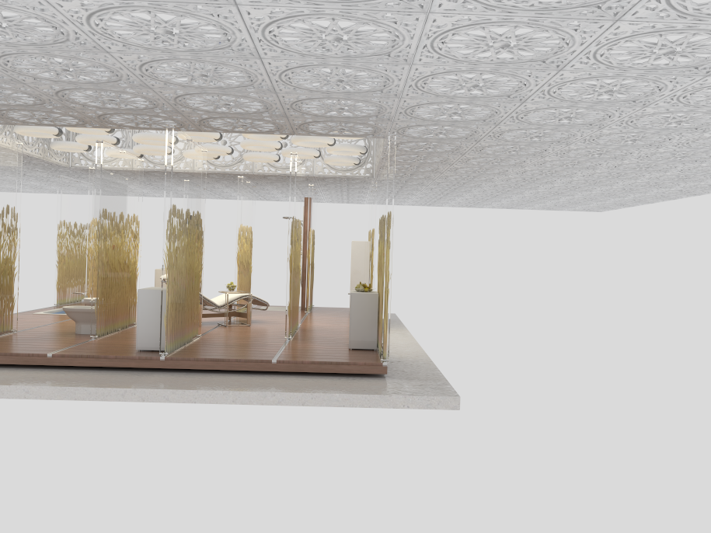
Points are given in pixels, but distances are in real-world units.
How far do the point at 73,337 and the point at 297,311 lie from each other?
3.21 metres

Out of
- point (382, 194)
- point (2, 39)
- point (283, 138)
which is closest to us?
point (2, 39)

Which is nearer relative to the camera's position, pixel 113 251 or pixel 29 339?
pixel 29 339

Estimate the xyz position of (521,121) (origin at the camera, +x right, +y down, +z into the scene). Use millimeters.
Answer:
(1888, -1653, 7810)

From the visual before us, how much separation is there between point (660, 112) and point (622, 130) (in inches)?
42.2

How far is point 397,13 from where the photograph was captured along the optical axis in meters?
4.46

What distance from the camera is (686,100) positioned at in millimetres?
6538

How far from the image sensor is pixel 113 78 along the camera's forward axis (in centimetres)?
649

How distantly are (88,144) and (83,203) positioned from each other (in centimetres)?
314

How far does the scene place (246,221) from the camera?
13448 mm

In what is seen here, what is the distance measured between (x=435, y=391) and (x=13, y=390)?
4162 millimetres

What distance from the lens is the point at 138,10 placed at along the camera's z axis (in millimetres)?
4589

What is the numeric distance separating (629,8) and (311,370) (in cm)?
499

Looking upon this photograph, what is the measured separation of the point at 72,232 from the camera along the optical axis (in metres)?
14.4

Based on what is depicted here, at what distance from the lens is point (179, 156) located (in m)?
8.04

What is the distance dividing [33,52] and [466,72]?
3597 mm

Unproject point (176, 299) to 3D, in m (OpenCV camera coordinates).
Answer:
(-2.10, 0.39, 8.13)

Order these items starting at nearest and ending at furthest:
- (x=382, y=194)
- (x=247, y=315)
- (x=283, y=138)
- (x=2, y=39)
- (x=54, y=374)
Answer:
(x=2, y=39) → (x=54, y=374) → (x=382, y=194) → (x=283, y=138) → (x=247, y=315)

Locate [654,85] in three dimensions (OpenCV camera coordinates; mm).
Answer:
(2650, -1600, 6038)

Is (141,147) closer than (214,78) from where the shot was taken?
No

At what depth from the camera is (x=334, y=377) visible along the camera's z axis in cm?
774

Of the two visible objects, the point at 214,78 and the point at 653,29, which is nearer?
the point at 653,29

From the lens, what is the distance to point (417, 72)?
5.93 meters
